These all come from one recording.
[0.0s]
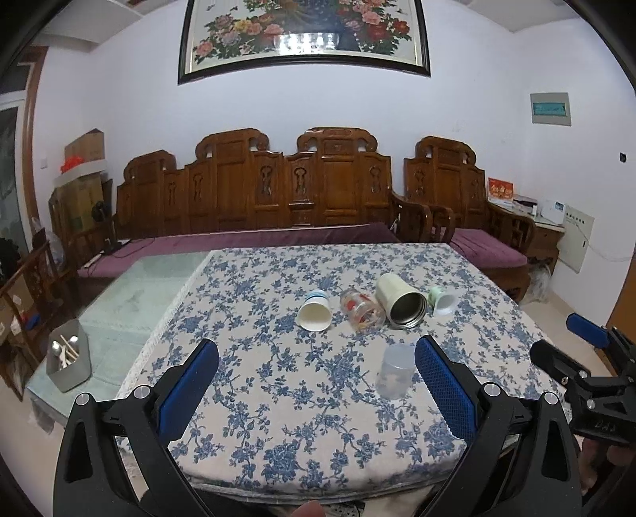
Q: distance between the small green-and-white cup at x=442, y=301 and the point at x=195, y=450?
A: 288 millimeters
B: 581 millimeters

B

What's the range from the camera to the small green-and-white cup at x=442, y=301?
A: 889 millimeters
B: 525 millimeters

B

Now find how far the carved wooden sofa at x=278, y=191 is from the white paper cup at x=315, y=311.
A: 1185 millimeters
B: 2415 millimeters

A

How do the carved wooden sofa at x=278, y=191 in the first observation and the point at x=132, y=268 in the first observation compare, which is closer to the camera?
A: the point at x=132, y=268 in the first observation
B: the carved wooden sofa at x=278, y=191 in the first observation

A

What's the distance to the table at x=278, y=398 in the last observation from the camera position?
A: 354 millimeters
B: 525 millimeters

A

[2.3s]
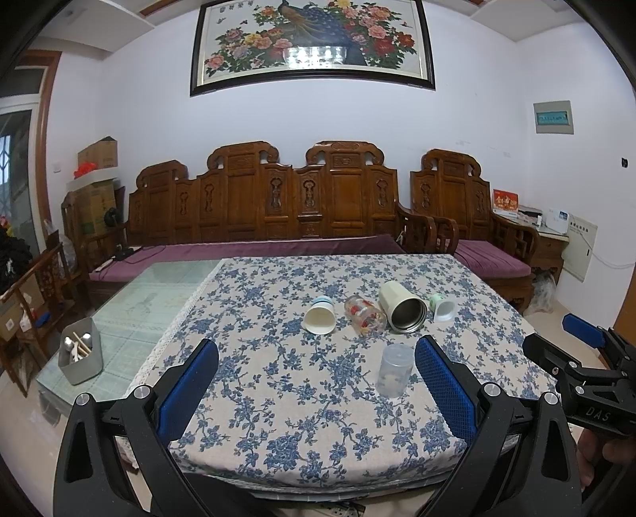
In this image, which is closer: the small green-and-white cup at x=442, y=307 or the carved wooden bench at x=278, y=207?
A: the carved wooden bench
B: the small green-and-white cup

B

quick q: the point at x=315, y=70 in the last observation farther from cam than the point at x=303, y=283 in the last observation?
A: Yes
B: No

A

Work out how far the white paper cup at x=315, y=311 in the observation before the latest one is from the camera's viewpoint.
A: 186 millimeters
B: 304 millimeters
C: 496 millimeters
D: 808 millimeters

C

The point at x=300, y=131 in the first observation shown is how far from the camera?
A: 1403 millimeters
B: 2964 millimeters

A

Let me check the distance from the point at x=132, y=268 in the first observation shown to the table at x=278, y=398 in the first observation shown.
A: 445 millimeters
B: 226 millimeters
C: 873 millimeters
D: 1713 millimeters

C

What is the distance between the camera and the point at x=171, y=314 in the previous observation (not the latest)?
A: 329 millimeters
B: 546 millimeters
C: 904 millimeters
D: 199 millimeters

B

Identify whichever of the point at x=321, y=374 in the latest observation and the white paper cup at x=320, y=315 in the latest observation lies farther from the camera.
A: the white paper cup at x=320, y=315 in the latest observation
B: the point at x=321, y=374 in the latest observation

A

